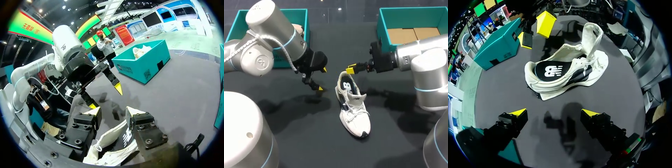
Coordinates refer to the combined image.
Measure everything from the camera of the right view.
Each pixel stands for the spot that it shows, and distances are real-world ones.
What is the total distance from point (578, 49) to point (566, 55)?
0.03 metres

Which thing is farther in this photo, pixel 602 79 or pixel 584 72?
pixel 602 79

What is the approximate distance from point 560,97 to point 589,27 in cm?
21.1

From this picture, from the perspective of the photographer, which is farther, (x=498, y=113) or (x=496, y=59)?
(x=496, y=59)

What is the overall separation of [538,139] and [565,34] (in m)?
0.51

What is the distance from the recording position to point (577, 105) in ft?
0.70

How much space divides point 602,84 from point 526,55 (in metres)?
0.35

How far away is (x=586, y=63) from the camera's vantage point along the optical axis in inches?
6.34

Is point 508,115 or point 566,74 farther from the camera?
point 566,74

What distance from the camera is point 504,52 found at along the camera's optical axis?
0.28 m

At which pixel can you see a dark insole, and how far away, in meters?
(550,70), 0.180 meters

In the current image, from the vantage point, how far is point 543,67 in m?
0.17

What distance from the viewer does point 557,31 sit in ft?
1.30

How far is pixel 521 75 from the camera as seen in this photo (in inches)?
10.84

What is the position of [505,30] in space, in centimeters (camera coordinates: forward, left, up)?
(40.4, 45.7, 46.7)

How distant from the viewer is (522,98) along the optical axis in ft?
0.78

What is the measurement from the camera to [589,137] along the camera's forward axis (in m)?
0.17

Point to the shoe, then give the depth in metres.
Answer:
(567, 75), 0.155 metres

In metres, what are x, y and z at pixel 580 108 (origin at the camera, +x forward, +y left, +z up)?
(0.208, -0.068, -0.075)
